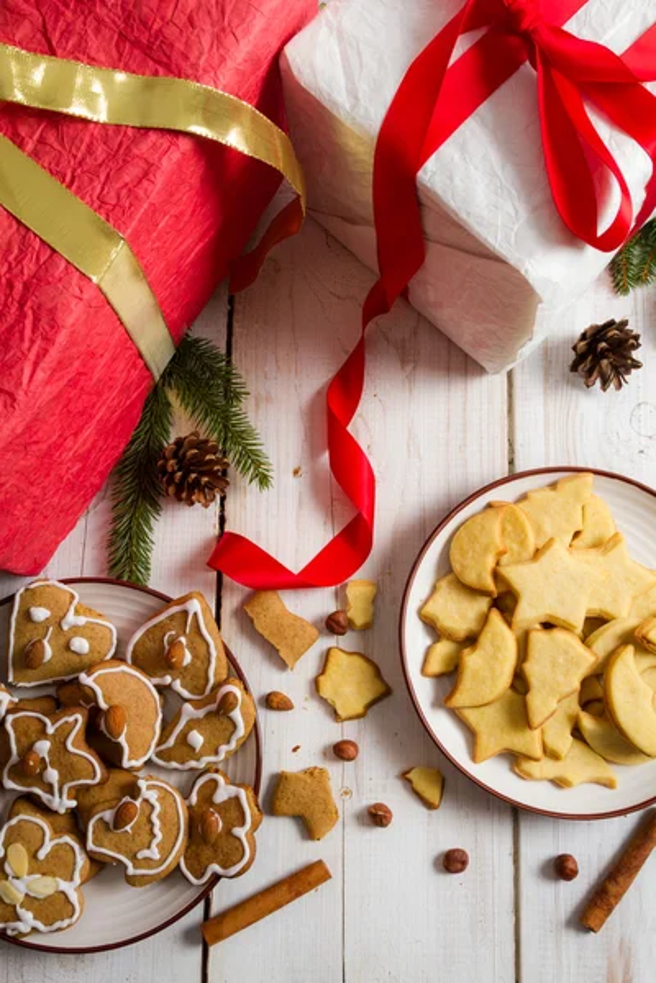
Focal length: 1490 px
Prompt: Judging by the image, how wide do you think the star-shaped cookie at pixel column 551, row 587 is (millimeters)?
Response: About 54 mm

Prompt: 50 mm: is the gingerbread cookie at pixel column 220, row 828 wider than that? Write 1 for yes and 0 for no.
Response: 0

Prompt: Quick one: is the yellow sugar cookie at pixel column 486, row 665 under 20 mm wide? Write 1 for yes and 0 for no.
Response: 0

